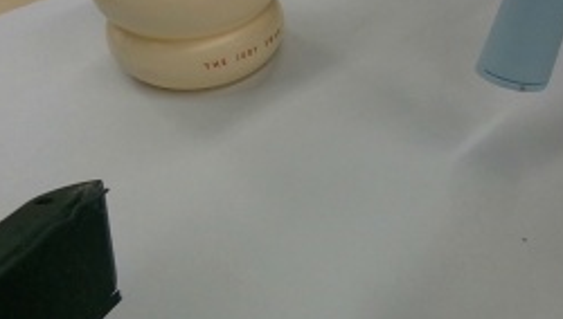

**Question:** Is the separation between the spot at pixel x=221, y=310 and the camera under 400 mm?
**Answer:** Yes.

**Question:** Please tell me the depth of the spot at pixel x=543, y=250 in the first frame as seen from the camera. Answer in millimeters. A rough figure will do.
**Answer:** 197 mm.

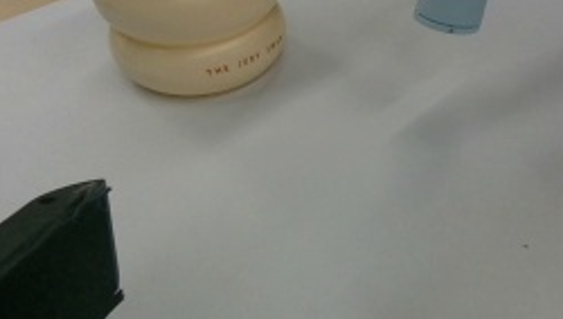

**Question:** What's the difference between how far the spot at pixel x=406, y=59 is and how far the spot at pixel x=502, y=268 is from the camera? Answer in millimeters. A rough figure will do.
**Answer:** 107 mm.

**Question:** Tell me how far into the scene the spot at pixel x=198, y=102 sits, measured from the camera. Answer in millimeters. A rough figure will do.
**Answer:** 282 mm.

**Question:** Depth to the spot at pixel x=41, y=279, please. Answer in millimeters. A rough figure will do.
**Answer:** 70 mm.

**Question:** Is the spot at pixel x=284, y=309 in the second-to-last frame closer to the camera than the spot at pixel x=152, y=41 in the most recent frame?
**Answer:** Yes.

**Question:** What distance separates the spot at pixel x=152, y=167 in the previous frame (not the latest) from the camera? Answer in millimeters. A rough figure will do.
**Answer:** 243 mm.

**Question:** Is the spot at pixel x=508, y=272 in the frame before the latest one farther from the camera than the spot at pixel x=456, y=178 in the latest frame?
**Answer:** No.

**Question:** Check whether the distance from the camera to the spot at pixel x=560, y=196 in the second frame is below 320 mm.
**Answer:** Yes.

